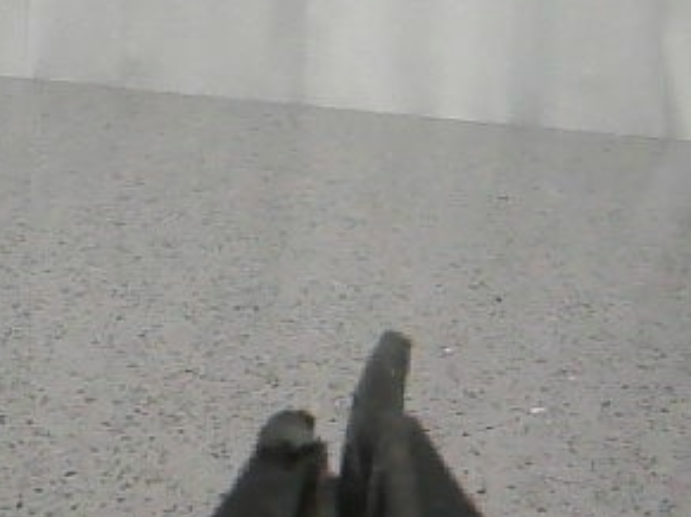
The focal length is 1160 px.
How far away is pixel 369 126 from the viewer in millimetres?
749

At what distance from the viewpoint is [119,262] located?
18.78 inches

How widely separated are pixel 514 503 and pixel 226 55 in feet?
1.685

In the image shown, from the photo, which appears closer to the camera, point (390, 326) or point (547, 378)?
point (547, 378)

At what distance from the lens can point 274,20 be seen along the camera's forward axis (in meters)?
0.772

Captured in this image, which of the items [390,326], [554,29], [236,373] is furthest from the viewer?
[554,29]

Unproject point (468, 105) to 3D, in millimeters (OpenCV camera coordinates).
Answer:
(85, -105, 793)

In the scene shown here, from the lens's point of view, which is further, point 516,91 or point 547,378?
point 516,91

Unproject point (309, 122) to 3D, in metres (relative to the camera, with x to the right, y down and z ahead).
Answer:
(-0.023, -0.087, 0.741)

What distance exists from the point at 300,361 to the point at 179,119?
349 mm

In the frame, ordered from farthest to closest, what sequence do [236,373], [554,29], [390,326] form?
[554,29] → [390,326] → [236,373]

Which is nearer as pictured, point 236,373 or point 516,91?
point 236,373

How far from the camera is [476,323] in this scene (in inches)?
17.61

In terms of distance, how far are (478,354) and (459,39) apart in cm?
40.0

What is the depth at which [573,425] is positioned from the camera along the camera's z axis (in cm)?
37.5

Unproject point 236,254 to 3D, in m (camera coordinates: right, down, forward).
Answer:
(-0.047, -0.002, 0.498)

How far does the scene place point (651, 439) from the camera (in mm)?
369

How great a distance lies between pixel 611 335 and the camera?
44.9 cm

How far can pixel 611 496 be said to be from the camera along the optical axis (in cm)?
33.4

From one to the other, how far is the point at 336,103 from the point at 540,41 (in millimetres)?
143

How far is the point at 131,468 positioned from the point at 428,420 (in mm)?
96

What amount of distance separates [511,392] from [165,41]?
0.462m

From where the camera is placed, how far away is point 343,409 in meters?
0.371
